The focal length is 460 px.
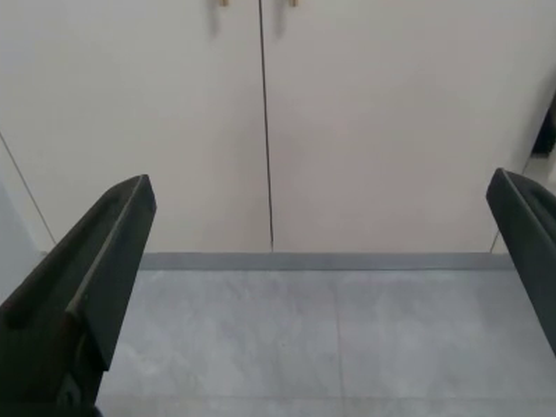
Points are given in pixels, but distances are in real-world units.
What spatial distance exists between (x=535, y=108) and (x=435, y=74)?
0.543 ft

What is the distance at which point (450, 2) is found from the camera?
0.54 metres

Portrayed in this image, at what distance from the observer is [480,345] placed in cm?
83.3

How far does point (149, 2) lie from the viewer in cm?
54.2

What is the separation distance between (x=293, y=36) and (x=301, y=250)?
1.359 ft

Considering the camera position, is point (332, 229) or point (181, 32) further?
point (332, 229)

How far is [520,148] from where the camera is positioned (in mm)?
682

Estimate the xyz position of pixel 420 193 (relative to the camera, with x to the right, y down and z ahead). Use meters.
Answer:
(0.240, -0.026, 0.752)

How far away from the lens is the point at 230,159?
2.323 feet

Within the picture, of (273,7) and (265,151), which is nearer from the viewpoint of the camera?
(273,7)

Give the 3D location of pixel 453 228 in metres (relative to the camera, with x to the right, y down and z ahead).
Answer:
(0.319, 0.035, 0.807)

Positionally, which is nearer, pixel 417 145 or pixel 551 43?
pixel 551 43

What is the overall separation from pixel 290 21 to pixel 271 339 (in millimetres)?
573

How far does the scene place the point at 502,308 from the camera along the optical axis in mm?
884

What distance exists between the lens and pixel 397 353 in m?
0.83

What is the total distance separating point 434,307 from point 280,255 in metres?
0.33

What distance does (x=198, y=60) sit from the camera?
23.35 inches

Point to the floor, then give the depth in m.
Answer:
(305, 340), 0.859 m

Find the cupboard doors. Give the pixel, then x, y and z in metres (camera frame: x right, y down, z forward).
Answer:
(264, 89), at (-0.018, -0.163, 0.623)
